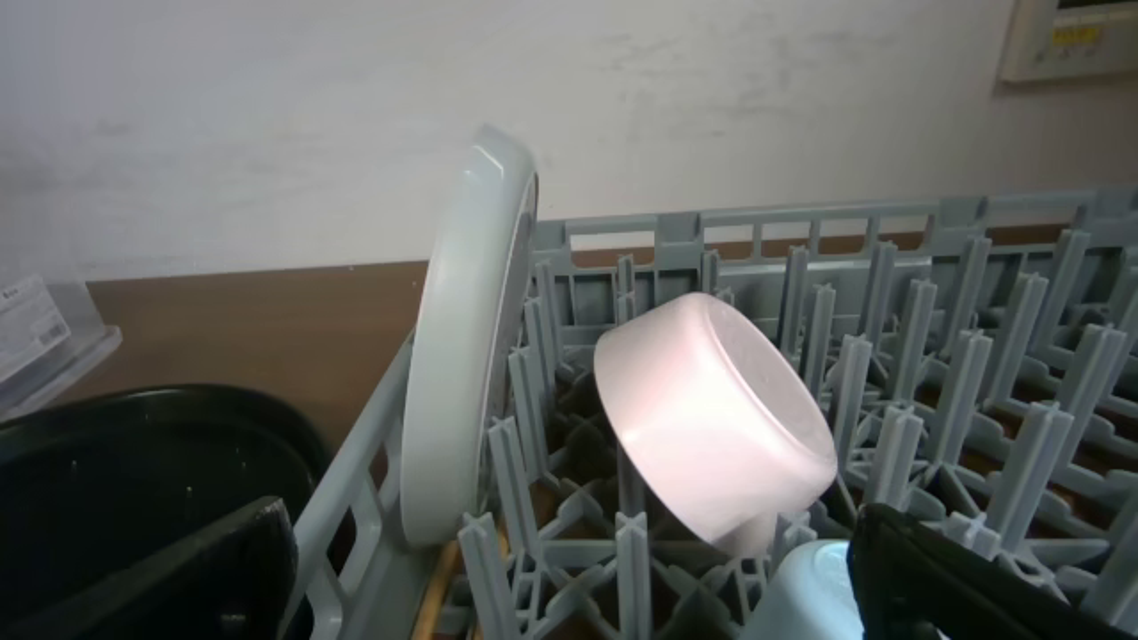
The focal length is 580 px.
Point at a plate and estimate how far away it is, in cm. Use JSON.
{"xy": [466, 338], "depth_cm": 20.0}
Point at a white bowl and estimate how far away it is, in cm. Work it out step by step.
Position in the image: (713, 418)
Edges: (640, 316), (782, 512)
Apparent size = √((782 - 640)² + (512 - 316)²) = 242 px
Real size ≈ 9.7 cm
Depth = focal length × real size / apparent size = 580 × 9.7 / 242 = 23.2 cm
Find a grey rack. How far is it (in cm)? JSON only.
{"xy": [925, 267], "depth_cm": 40.4}
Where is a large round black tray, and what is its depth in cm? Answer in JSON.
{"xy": [123, 464], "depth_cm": 39.0}
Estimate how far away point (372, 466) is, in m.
0.274
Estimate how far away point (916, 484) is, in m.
0.296
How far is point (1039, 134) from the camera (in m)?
0.549
